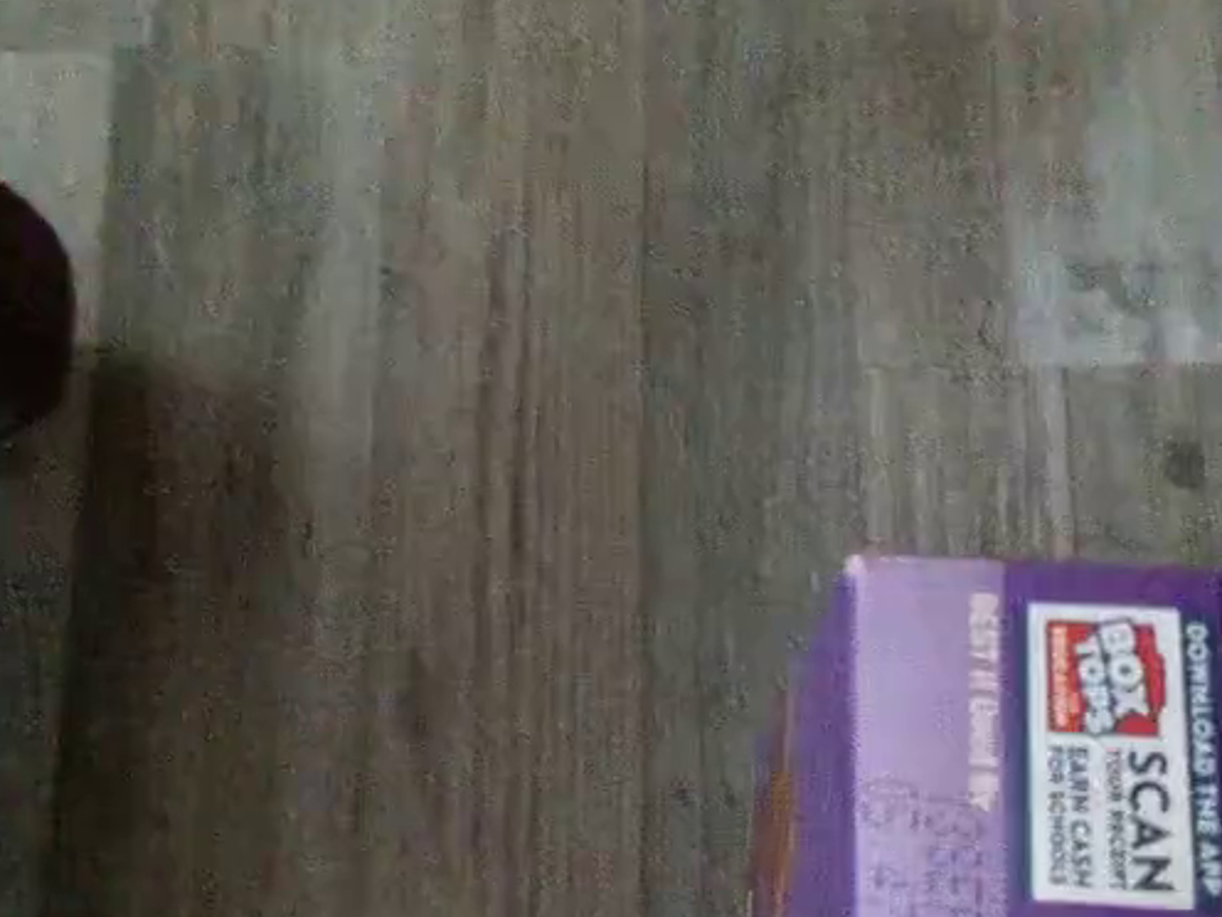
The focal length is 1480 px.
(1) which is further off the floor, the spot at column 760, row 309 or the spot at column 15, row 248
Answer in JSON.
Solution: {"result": "spot at column 15, row 248"}
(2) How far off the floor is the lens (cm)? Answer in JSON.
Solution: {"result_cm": 52.6}
